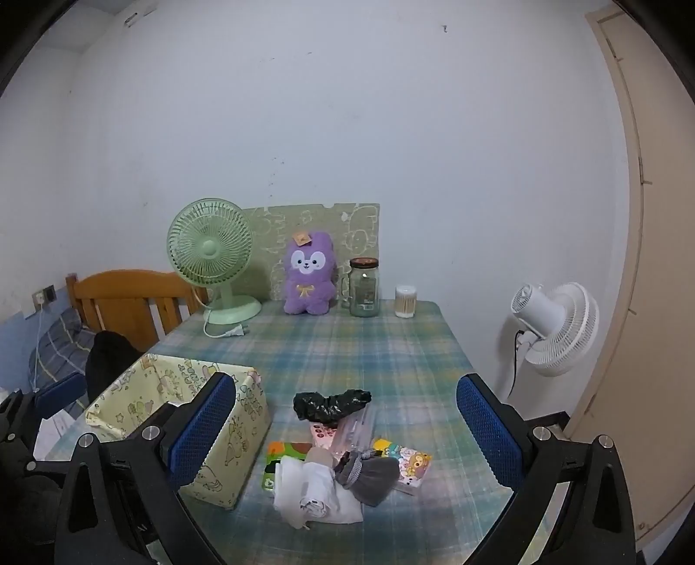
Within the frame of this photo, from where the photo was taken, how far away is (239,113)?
1.987 feet

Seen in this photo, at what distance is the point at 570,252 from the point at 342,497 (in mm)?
1001

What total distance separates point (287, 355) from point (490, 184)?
711 millimetres

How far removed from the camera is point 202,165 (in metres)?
0.66

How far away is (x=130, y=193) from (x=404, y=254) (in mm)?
990

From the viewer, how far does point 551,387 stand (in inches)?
35.32

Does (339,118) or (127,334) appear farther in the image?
(127,334)

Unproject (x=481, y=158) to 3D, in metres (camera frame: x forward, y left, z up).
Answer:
(0.624, -0.395, 0.406)

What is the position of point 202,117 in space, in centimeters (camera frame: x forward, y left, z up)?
(60.5, 44.6, 56.6)

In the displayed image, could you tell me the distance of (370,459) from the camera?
0.755 feet

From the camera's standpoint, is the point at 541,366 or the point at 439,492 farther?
the point at 541,366

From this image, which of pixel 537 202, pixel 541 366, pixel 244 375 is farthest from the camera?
pixel 537 202

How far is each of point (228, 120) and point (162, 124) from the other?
27.7 cm

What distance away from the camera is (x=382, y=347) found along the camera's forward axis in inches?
21.32

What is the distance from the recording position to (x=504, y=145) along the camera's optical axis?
60.0 cm

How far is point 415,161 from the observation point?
645 mm

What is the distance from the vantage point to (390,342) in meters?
0.56

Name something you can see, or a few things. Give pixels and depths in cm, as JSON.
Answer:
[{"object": "cartoon tissue pack", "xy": [411, 467], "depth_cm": 24.7}, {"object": "box", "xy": [252, 417], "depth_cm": 28.2}, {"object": "grey sock", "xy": [374, 474], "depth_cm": 21.6}, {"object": "black bag", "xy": [330, 404], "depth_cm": 33.4}]
